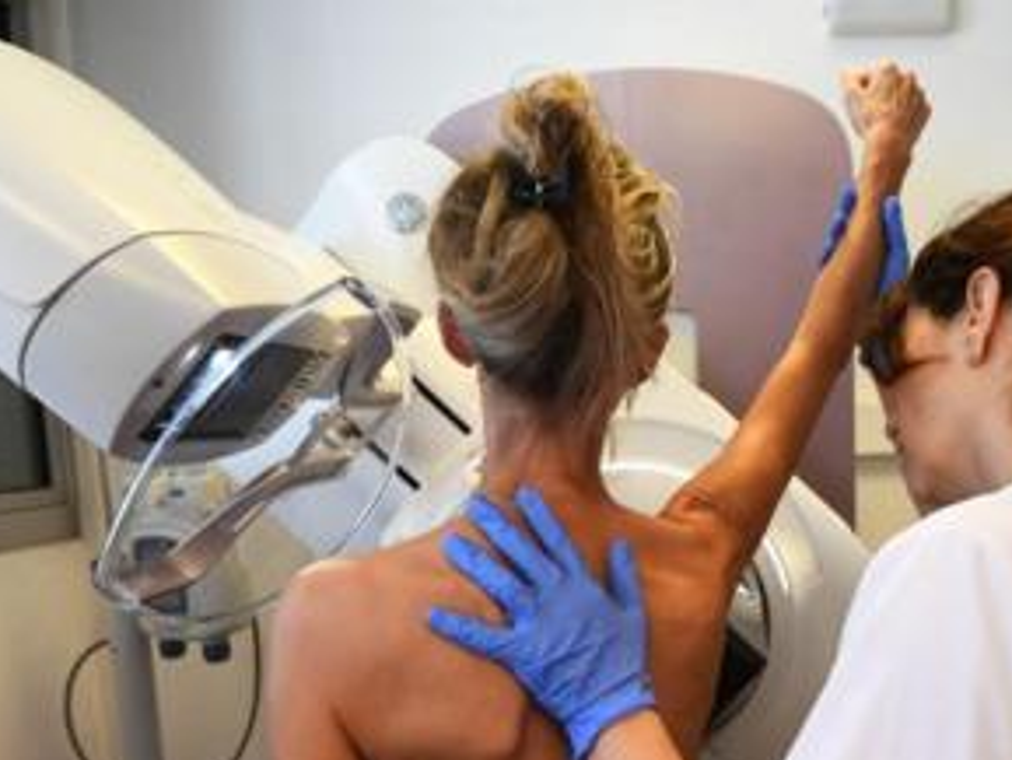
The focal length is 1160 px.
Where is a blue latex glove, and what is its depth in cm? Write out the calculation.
Location: (555, 621)
Edges: (470, 502), (625, 716)
Size in pixels = sqrt((625 - 470)**2 + (716 - 502)**2) = 264 px
Actual size ~ 20.5 cm
Distance = focal length * actual size / size in pixels = 1160 * 20.5 / 264 = 90.1 cm
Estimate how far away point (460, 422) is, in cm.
126.5
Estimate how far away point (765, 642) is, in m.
1.21
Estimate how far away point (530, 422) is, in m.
0.96
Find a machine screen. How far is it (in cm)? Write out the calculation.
Location: (239, 390)
Edges: (148, 436), (320, 355)
Size in pixels = sqrt((320 - 148)**2 + (436 - 355)**2) = 190 px
Actual size ~ 15.1 cm
Distance = focal length * actual size / size in pixels = 1160 * 15.1 / 190 = 92.2 cm
